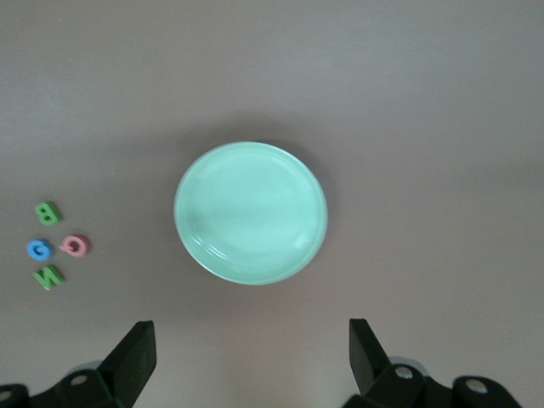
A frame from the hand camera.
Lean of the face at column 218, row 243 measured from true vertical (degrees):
80
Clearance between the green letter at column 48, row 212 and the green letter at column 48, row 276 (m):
0.068
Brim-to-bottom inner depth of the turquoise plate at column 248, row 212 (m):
0.022
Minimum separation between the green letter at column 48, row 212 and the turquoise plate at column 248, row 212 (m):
0.175
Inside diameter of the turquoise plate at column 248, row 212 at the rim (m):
0.190
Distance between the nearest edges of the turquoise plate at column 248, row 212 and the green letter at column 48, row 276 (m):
0.211
